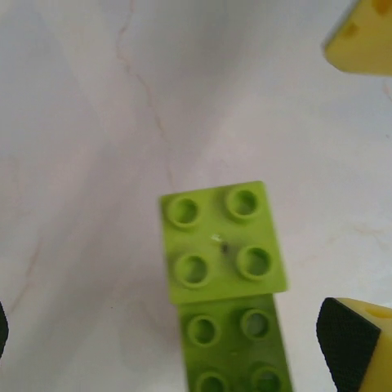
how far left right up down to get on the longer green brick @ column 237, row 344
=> right: 0.023 m, down: 0.010 m
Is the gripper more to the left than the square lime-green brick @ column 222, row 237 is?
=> yes
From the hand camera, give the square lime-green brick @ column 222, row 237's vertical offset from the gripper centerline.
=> up: 0.020 m
